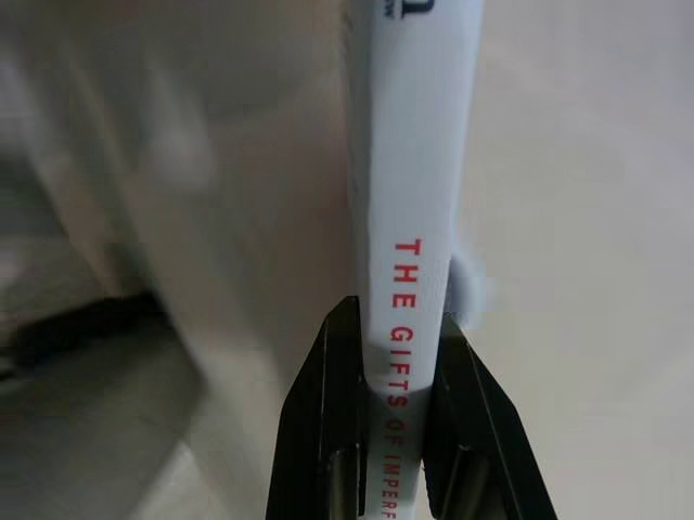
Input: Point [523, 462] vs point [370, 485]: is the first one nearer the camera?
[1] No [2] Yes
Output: [2]
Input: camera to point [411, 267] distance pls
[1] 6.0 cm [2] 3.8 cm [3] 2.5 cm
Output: [1]
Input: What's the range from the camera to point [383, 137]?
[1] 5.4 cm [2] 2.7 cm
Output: [1]
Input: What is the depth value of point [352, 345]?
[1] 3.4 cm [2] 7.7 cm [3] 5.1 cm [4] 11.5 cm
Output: [2]
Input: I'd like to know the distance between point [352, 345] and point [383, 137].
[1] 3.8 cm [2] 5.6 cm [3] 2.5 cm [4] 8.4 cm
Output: [1]
